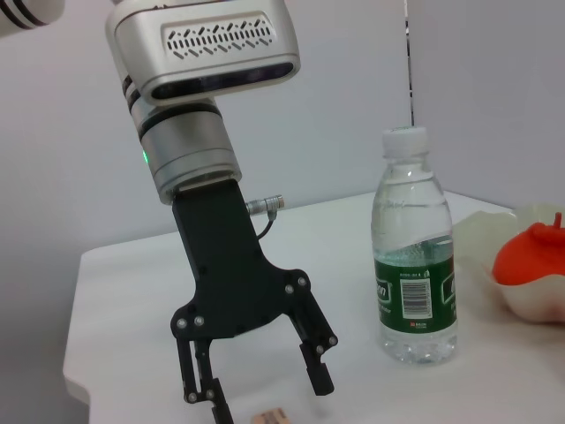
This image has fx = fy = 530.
the bottle z distance from camera ... 38.7 cm
max dimension of the bottle ... 17.7 cm
the bottle width (real) ... 5.7 cm
